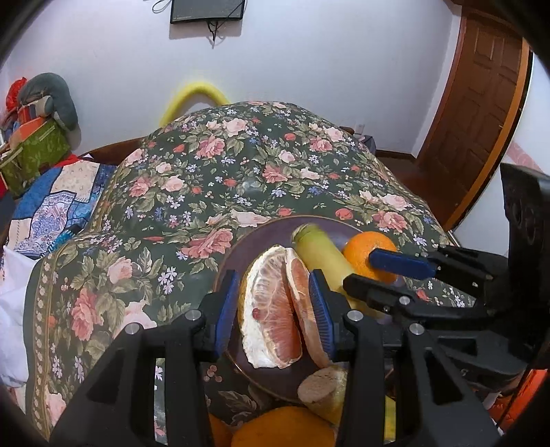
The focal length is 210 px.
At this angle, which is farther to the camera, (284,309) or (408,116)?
(408,116)

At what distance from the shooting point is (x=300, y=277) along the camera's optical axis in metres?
0.169

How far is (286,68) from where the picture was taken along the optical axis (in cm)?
107.6

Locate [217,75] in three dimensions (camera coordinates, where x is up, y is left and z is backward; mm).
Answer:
(870, 345, -1002)

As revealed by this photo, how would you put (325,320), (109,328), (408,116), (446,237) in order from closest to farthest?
(325,320), (109,328), (446,237), (408,116)

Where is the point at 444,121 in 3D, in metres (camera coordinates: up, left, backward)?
(0.958, -1.616, -1.360)

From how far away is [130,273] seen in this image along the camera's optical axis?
0.172m

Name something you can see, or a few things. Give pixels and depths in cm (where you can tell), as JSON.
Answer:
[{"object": "dark purple plate", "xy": [261, 241], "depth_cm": 21.2}, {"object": "wooden door", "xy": [481, 113]}, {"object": "orange", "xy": [364, 248], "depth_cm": 18.2}, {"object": "patchwork quilt", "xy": [52, 206]}, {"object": "floral cloth", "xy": [241, 165], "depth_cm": 39.3}]

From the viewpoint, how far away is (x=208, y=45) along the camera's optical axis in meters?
0.845

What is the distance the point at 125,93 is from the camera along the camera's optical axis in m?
0.858

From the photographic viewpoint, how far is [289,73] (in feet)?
3.637

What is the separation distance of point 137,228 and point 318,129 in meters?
0.476

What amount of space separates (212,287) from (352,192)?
281 mm

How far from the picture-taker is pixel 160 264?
0.190 metres

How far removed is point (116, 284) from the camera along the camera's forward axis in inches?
6.23

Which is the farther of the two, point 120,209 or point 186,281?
point 120,209

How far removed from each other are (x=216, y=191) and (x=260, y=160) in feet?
0.368

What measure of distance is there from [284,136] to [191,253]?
357mm
